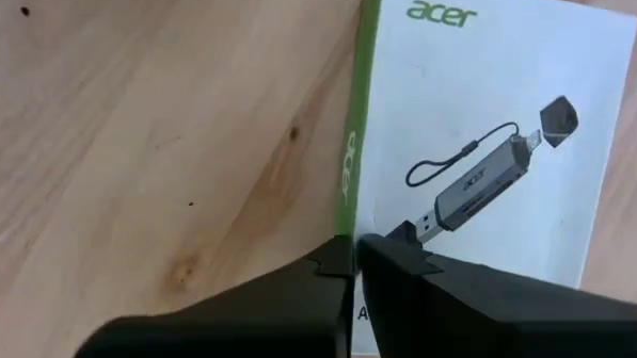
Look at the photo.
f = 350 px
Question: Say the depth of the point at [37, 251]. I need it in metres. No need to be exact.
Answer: 0.10 metres.

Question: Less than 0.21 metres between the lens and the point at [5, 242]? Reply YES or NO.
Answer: YES.

